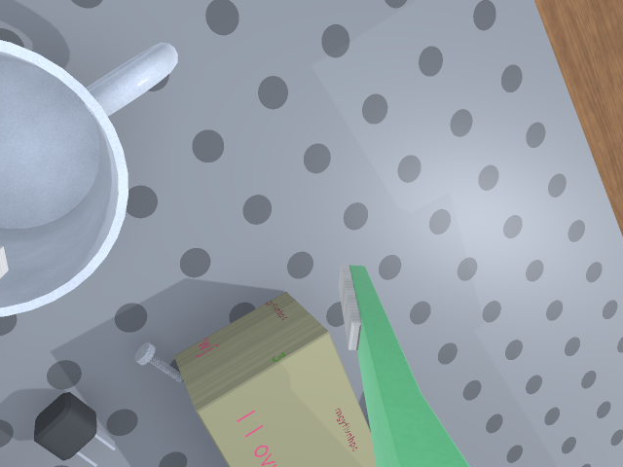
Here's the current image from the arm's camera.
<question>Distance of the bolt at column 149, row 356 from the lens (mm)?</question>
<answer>around 274 mm</answer>
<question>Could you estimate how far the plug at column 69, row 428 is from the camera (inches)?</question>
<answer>around 10.0 in</answer>
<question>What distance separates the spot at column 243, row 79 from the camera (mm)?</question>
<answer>around 269 mm</answer>
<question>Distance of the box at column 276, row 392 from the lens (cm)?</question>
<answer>around 25.9 cm</answer>
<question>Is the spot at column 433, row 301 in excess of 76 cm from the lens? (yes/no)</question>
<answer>no</answer>
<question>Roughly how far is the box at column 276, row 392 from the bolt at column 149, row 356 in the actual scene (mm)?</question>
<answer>around 73 mm</answer>
